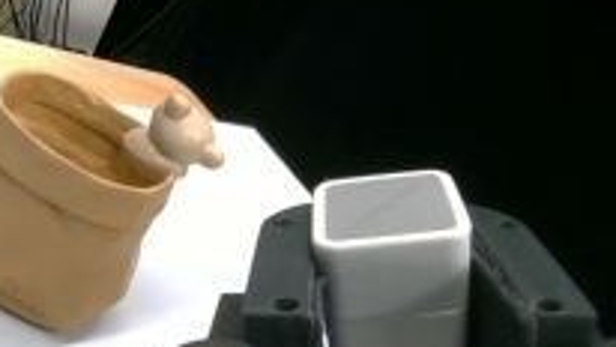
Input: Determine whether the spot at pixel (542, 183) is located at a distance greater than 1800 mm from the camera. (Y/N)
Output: N.
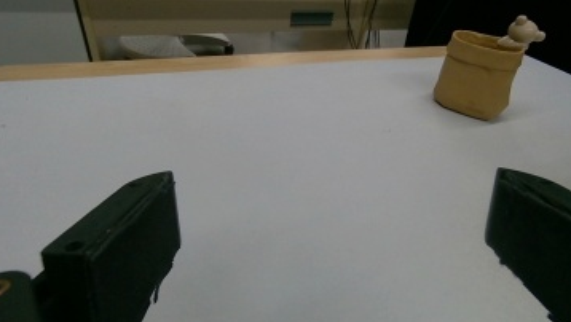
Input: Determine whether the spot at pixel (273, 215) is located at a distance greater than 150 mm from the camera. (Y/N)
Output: Y.
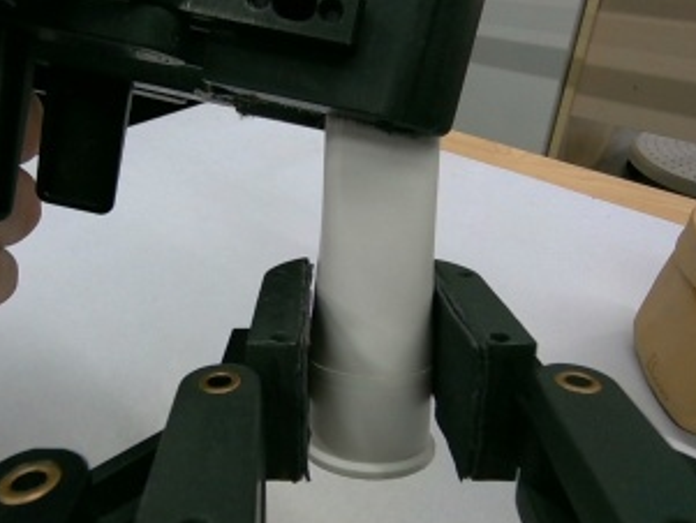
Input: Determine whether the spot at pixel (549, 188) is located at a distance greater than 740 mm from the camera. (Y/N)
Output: N.
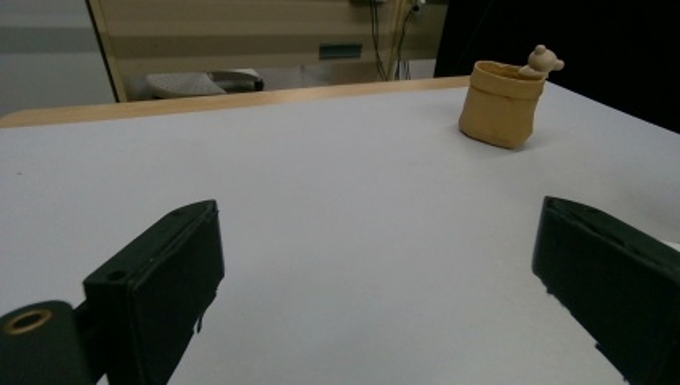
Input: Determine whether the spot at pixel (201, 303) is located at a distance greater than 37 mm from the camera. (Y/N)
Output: Y.
